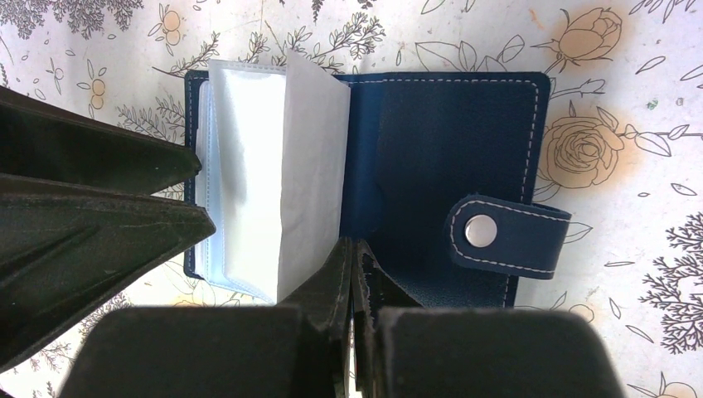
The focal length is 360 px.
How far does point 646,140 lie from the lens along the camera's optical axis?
12.2 centimetres

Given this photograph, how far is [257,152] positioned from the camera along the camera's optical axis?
13.5cm

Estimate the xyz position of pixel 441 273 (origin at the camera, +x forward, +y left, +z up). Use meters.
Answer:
(0.143, -0.035, -0.028)

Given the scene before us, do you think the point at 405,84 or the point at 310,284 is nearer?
the point at 310,284

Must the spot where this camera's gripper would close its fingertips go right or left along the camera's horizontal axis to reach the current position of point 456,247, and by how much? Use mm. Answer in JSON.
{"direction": "right", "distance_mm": 30}

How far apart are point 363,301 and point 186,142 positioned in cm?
13.9

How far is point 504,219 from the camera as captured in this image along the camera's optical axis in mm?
104

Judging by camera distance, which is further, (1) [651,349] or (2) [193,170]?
(2) [193,170]

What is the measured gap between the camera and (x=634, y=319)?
130 mm

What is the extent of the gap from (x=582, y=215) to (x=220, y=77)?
144mm

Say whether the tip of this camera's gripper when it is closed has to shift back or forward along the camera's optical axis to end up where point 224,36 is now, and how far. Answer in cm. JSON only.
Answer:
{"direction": "forward", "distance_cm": 1.9}

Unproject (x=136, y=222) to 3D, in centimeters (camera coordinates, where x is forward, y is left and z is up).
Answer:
(11.7, 7.2, -0.6)

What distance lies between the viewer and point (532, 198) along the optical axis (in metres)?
0.128

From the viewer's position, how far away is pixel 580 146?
0.128m

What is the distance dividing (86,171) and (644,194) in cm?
21.5

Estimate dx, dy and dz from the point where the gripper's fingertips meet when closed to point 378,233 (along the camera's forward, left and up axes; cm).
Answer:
(0.1, -1.1, 0.6)

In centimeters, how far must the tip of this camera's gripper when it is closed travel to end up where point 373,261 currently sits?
3.6

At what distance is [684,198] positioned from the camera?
0.396 ft

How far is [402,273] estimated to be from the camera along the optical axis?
14.9 centimetres

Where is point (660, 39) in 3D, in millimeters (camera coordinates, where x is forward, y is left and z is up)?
(117, -101, 54)

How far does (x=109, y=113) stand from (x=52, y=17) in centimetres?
6.5

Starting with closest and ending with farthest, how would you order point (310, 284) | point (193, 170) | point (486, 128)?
point (310, 284) → point (486, 128) → point (193, 170)

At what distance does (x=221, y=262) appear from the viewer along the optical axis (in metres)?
0.164

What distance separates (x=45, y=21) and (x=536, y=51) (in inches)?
10.19

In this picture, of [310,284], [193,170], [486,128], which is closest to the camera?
[310,284]

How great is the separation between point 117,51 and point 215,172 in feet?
0.329
